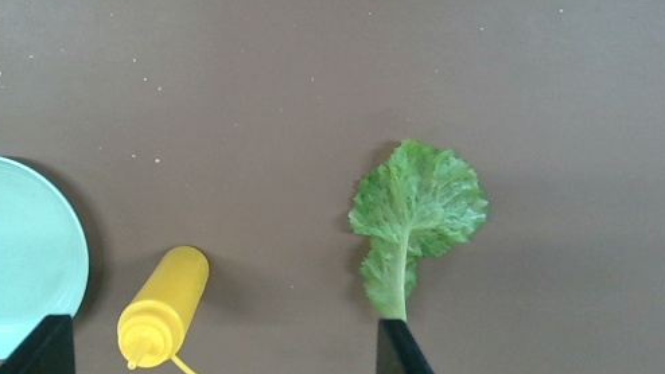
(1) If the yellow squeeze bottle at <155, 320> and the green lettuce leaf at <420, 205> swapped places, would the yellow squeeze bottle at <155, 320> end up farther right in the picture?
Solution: yes
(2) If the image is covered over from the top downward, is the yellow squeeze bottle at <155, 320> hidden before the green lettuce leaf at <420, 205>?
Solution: no
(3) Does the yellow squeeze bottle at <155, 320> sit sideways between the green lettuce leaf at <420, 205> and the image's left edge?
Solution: yes
